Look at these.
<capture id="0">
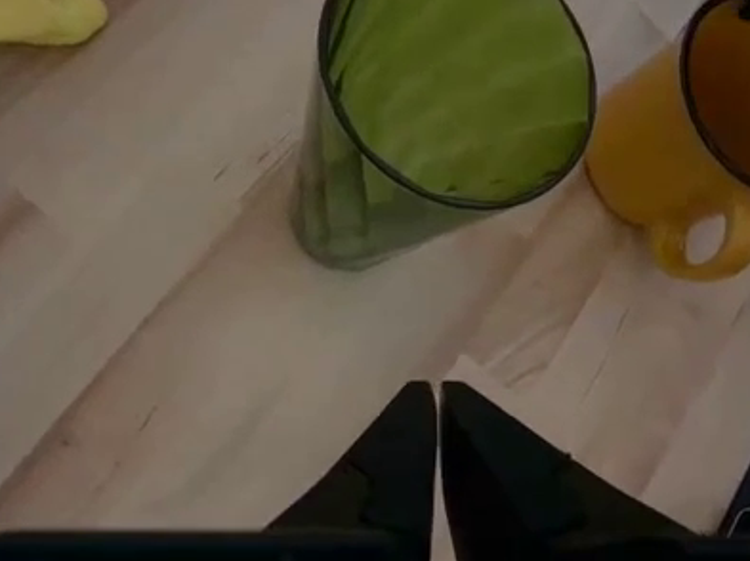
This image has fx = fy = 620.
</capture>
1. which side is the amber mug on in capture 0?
right
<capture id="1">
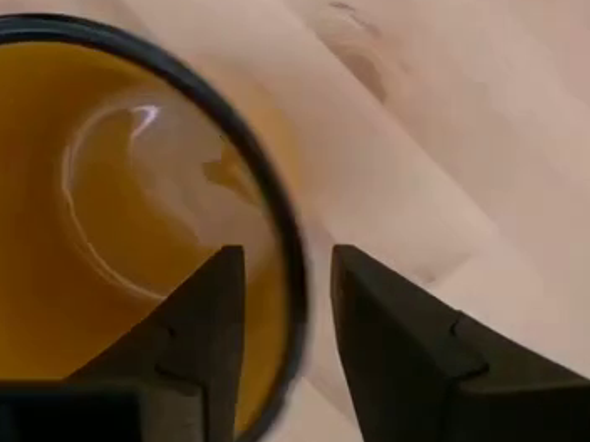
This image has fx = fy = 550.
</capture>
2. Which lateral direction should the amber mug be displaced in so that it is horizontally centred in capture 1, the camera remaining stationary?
right
